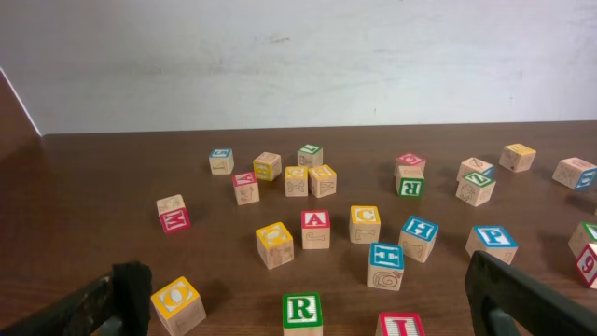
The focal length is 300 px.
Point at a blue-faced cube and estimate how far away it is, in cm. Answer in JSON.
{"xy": [420, 230], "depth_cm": 30.9}
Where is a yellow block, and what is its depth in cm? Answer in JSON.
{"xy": [174, 297], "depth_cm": 25.0}
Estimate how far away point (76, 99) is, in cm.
60.3
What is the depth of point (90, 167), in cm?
51.0
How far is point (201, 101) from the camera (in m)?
0.60
